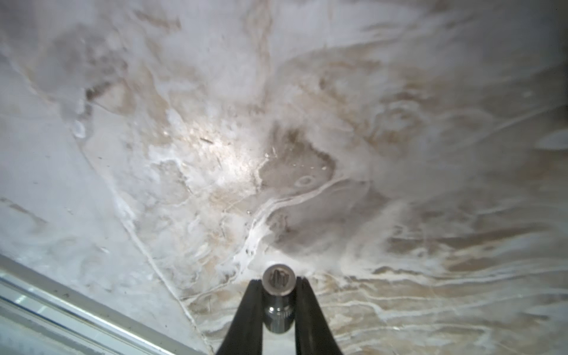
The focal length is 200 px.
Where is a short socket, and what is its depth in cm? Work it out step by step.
Position in the image: (279, 277)
Endpoints: (262, 298), (295, 298)
Apparent span = 295 - 262 = 33 px
True span ≈ 1.3 cm
Depth = focal length × true span / apparent span = 200 × 1.3 / 33 = 7.9 cm
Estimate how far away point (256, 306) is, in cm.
7.5
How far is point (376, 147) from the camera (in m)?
0.085
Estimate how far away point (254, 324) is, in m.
0.068
